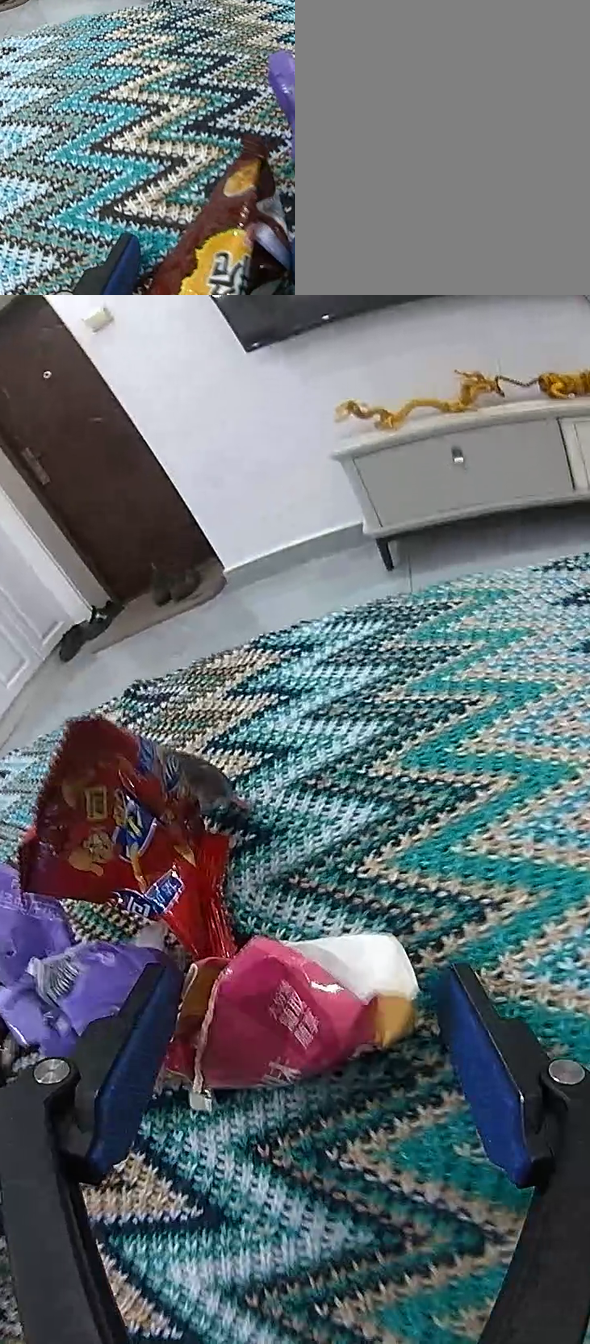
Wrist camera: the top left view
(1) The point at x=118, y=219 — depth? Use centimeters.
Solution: 14 centimeters
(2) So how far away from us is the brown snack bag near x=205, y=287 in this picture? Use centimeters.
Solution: 8 centimeters
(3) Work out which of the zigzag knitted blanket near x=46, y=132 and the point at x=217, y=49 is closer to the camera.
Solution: the zigzag knitted blanket near x=46, y=132
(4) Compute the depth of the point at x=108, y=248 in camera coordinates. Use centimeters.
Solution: 13 centimeters
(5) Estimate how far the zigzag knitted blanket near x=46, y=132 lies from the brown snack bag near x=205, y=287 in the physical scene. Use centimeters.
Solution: 13 centimeters
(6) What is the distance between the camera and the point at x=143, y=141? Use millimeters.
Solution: 166 millimeters
